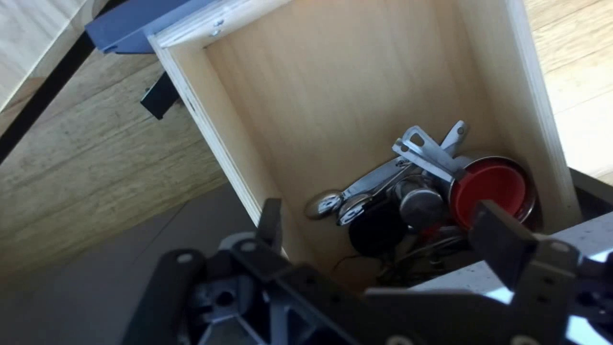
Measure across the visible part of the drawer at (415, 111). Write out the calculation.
True size ≈ 27.2 cm
Endpoints: (211, 148), (544, 88)
Size in the image = √((544 - 211)² + (148 - 88)²) = 338 px
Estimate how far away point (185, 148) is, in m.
1.22
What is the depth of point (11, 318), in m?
0.93
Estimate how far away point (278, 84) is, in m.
0.36
